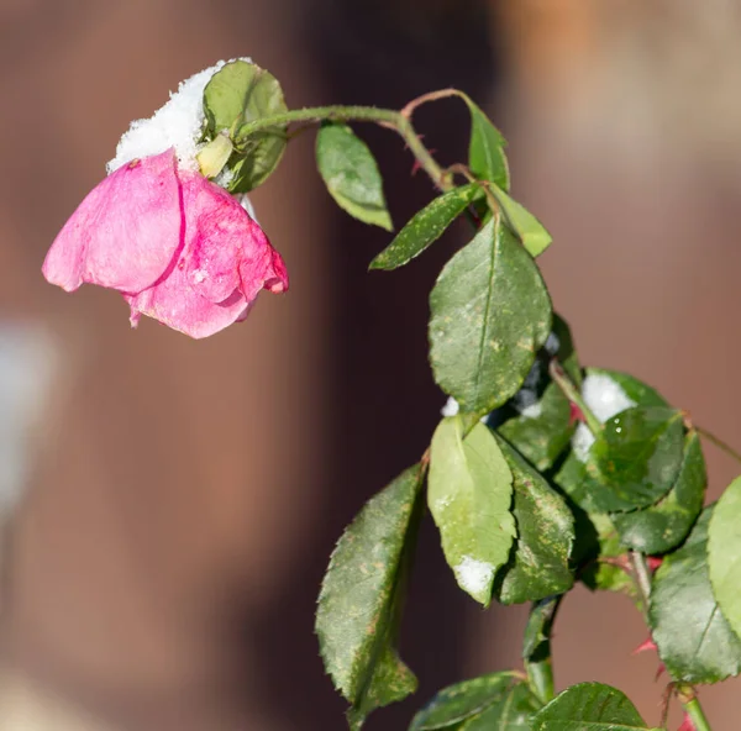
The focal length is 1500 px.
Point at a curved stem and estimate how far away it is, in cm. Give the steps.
Pixel: (358, 116)
Edges: (242, 126), (452, 183)
Span in pixels = sqrt((452 - 242)^2 + (183 - 126)^2) = 218 px
Physical span: about 4.8 cm
Depth = focal length * physical span / span in pixels = 1500 * 4.8 / 218 = 33.0 cm
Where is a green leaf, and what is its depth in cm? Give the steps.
Pixel: (371, 599)
Edges: (351, 727), (403, 473)
Span in pixels = sqrt((403 - 351)^2 + (727 - 473)^2) = 259 px
Physical span: about 5.6 cm
Depth = focal length * physical span / span in pixels = 1500 * 5.6 / 259 = 32.4 cm
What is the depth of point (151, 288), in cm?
29.4
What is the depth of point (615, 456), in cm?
33.1
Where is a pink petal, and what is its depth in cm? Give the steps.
Pixel: (213, 266)
Edges: (184, 332), (237, 203)
Span in pixels = sqrt((237 - 184)^2 + (332 - 203)^2) = 139 px
Physical span: about 2.7 cm
Depth = focal length * physical span / span in pixels = 1500 * 2.7 / 139 = 29.1 cm
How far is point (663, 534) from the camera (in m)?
0.33
